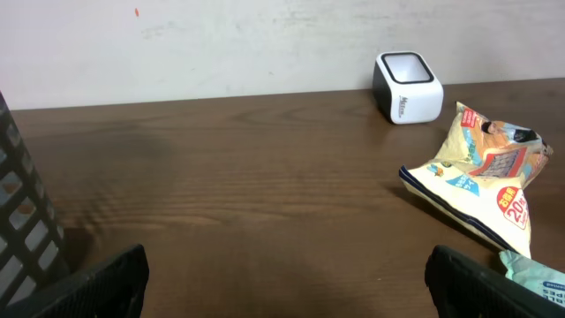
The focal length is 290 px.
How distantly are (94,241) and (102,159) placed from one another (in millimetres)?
163

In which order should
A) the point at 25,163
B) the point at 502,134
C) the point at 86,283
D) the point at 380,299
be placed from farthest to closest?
the point at 502,134 → the point at 380,299 → the point at 25,163 → the point at 86,283

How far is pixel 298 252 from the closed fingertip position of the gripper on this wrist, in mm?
194

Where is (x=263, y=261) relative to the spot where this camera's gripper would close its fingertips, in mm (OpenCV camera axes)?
(-19, 64, 178)

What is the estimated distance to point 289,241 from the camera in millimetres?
292

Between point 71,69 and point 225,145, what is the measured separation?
34.9 cm

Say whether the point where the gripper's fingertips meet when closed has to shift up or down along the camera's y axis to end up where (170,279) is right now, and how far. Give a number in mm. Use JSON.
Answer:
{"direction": "down", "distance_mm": 75}

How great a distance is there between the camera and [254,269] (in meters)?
0.27

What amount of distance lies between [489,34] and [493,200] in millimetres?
457

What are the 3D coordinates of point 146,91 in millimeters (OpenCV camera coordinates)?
(-274, -135, 565)

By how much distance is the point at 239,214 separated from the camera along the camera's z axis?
323 mm

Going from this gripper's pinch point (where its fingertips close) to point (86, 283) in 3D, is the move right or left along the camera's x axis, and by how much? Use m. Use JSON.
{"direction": "left", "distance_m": 0.046}

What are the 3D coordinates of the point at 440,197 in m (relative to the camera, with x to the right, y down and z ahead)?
(0.161, 0.039, 0.293)

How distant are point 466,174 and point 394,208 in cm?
8.9

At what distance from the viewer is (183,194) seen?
13.83 inches

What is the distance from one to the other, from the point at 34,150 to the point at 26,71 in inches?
7.55

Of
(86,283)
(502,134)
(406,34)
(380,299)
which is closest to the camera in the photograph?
(86,283)

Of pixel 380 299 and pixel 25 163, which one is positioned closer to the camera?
pixel 25 163

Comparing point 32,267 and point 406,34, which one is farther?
point 406,34

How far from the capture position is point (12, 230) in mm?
189

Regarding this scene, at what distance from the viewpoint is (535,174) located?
30.2 cm

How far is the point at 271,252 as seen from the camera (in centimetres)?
28.1

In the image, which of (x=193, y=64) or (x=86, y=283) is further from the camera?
(x=193, y=64)

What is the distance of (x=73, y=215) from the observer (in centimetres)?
32.5

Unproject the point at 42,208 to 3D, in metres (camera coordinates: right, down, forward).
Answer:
(-0.185, 0.037, 0.216)

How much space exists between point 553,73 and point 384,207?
2.041ft

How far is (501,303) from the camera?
65mm
